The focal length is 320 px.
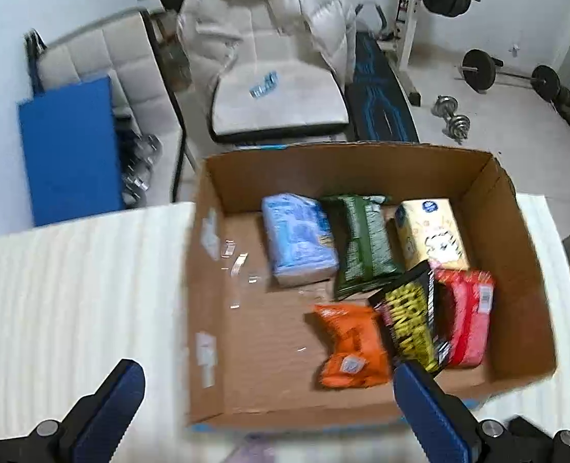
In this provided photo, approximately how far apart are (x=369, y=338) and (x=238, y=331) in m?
0.138

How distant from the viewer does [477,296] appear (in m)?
0.278

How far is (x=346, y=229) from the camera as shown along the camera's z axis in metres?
0.344

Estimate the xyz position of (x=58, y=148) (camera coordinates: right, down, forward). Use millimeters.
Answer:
(-581, -238, 652)

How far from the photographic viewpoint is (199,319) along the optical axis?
10.04 inches

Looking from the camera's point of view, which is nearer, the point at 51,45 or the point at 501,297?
the point at 501,297

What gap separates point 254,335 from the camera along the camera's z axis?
0.320 meters

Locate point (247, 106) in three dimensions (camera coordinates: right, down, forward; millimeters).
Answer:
(-110, -388, 918)

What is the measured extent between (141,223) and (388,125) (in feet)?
3.802

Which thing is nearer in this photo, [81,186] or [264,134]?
[81,186]

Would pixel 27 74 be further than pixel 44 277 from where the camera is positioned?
Yes

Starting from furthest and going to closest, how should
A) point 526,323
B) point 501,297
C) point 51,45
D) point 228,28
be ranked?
point 228,28 → point 51,45 → point 501,297 → point 526,323

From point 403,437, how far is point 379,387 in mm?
65

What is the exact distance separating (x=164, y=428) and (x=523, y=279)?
0.414m

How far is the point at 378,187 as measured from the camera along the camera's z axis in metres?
0.356

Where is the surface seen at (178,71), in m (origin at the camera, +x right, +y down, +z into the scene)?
(-0.567, -0.900, 1.518)

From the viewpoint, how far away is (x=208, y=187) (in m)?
0.319

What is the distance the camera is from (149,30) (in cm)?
63.6

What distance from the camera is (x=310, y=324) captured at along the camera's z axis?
0.324 metres

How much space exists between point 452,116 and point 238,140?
1.176 m

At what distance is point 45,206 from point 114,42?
47.3cm

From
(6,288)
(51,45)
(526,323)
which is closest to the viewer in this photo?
(526,323)

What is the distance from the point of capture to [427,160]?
31.9cm
